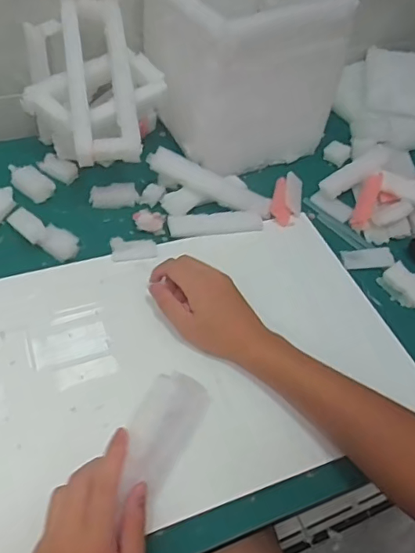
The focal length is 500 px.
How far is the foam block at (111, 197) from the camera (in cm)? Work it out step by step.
Edges: (89, 200), (139, 194)
True span ≈ 6.8 cm
Span in pixels = √((139 − 89)² + (200 − 194)²) = 50 px
Depth = focal length × true span / span in pixels = 500 × 6.8 / 50 = 68.0 cm
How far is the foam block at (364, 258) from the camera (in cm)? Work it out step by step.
Edges: (341, 259), (394, 256)
True span ≈ 6.8 cm
Span in pixels = √((394 − 341)² + (259 − 256)²) = 53 px
Depth = focal length × true span / span in pixels = 500 × 6.8 / 53 = 64.2 cm
